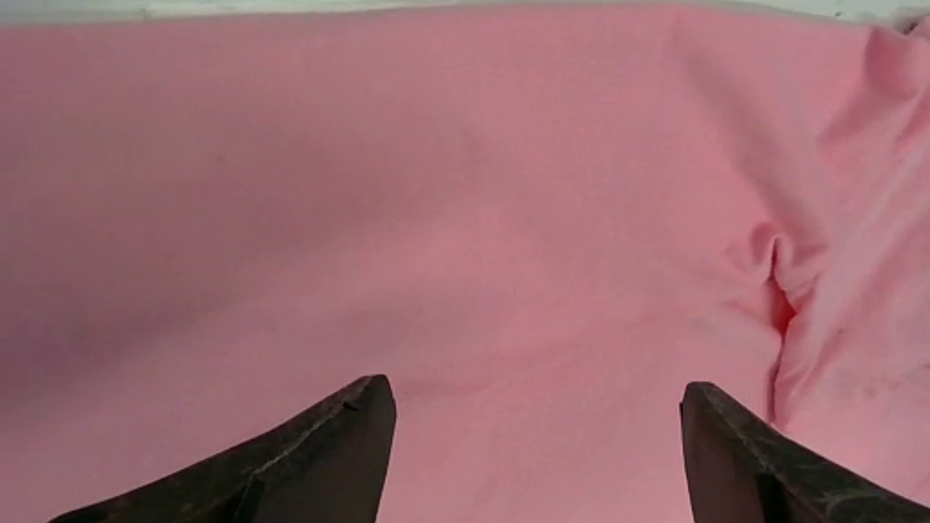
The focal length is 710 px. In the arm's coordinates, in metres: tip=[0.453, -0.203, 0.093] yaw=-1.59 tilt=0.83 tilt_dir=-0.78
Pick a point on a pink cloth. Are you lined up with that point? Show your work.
Pink cloth: at (547, 215)
Spot straight below the gripper: (397, 314)
Offset right in the image: about 0.052 m
Offset up in the image: about 0.023 m
Image right, in the arm's axes = (cos(yaw), sin(yaw)) = (cos(-1.59), sin(-1.59)) = (-0.019, -1.000)
Image up, in the arm's axes = (-sin(yaw), cos(yaw)) = (1.000, -0.019)
Move = offset right * image right + offset up * image up = 0.052 * (-0.019, -1.000) + 0.023 * (1.000, -0.019) = (0.022, -0.052) m
New position = tip + move = (0.453, -0.203) + (0.022, -0.052) = (0.475, -0.255) m
Length of the move = sqrt(0.022^2 + (-0.052)^2) = 0.056 m
Lined up (within 0.02 m)? 0.056 >= 0.02, so no
